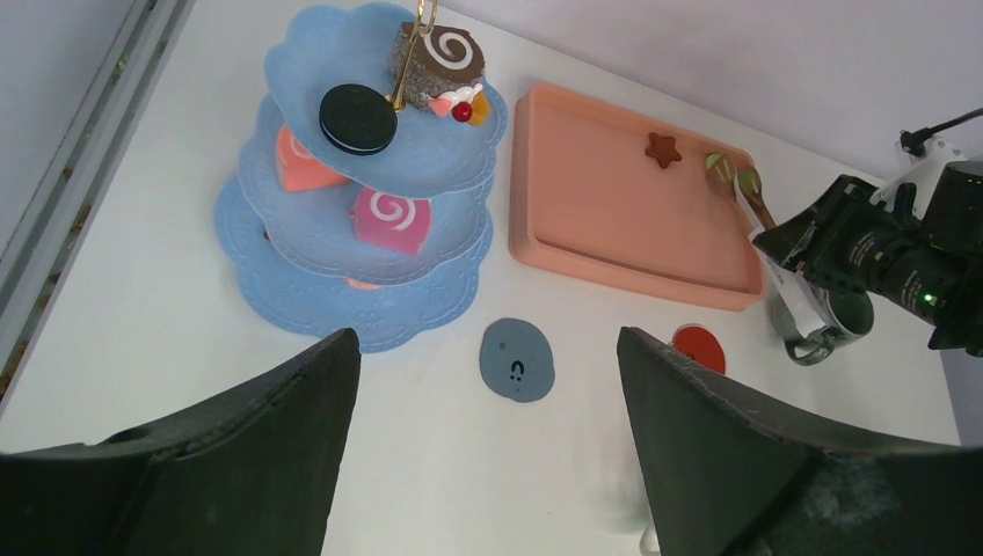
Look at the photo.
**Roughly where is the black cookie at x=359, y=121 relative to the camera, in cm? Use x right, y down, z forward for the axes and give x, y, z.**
[-8.1, -9.5, 29.8]

